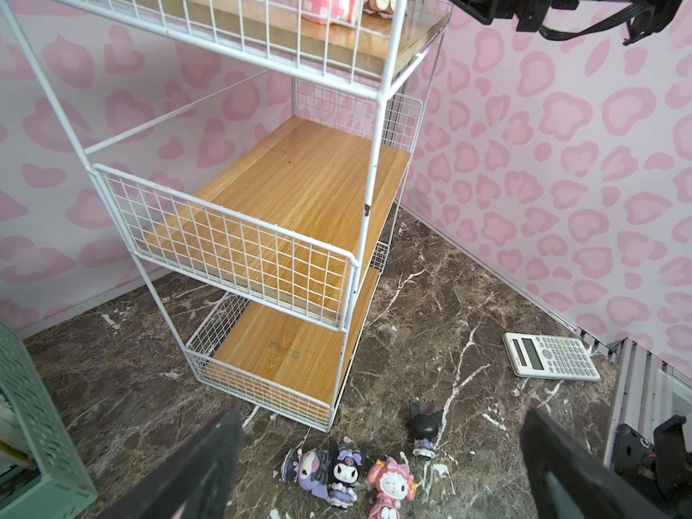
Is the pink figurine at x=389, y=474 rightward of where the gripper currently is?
Yes
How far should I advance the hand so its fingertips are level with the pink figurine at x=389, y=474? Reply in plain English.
Counting only the direction the gripper points, the pink figurine at x=389, y=474 is ahead of the jaw tips by 14 centimetres.
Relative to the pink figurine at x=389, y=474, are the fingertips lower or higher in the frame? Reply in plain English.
The fingertips are higher in the frame.
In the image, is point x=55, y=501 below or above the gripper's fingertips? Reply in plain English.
Point x=55, y=501 appears below the gripper's fingertips in the image.
